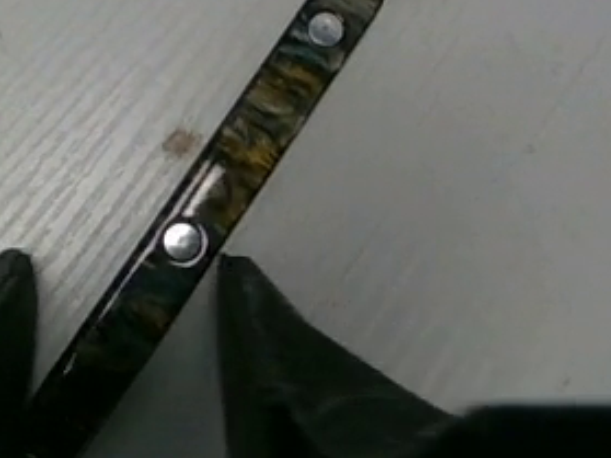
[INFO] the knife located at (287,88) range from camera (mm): 151
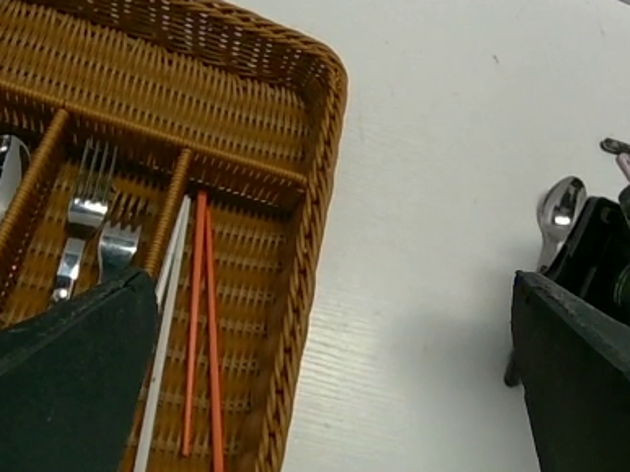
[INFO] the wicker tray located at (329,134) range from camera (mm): 479
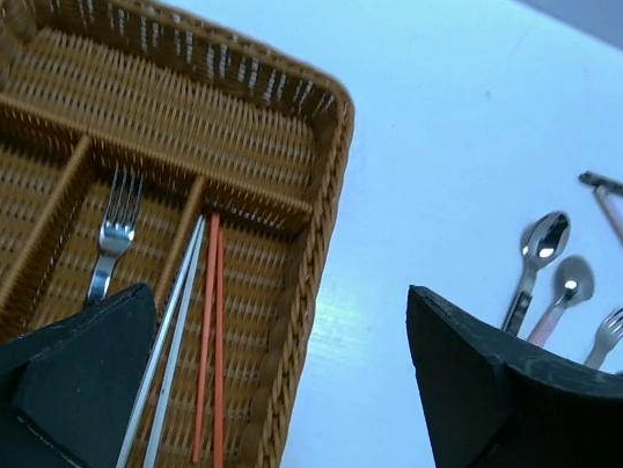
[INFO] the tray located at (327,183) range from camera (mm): 359
